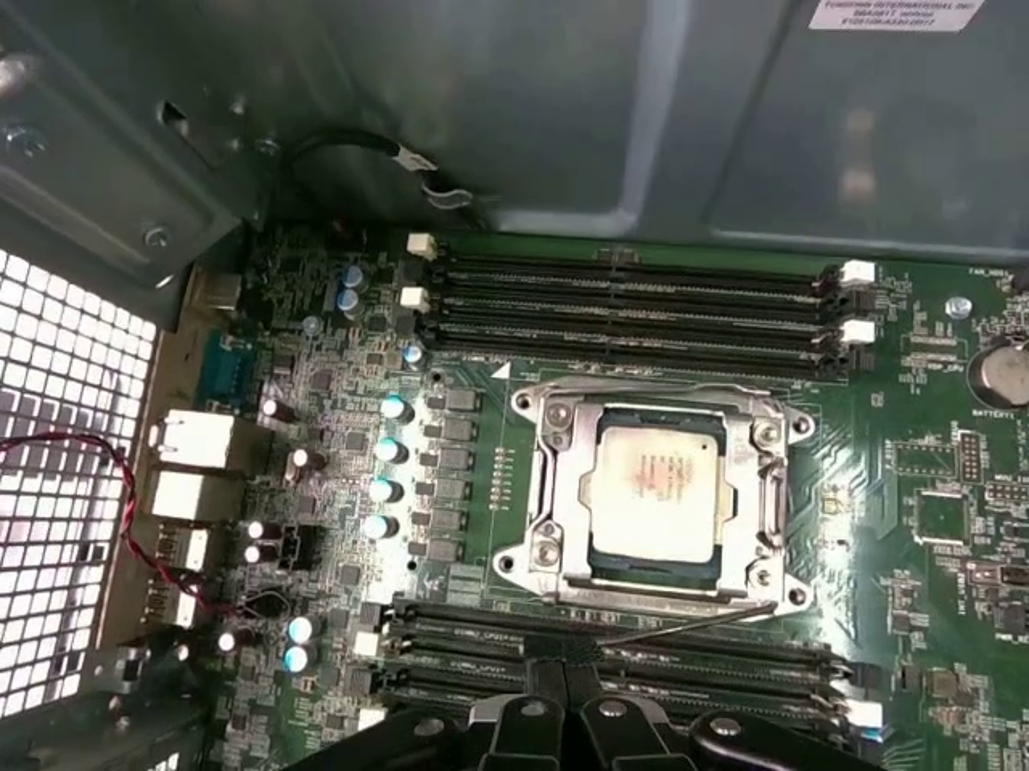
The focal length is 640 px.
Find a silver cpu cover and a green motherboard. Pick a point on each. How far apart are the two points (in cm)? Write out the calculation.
Silver cpu cover: at (660, 477), depth: about 20.8 cm
Green motherboard: at (909, 481), depth: about 20.8 cm
Gap in the image plane: about 8.3 cm
Depth gap = 20.8 - 20.8 = 0.0 cm
Straight-line distance = sqrt(gap in the image plane^2 + depth gap^2) = sqrt(8.3^2 + 0.0^2) = 8.3 cm
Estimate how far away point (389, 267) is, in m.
0.240
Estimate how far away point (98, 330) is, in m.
0.178
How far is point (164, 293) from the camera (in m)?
0.204
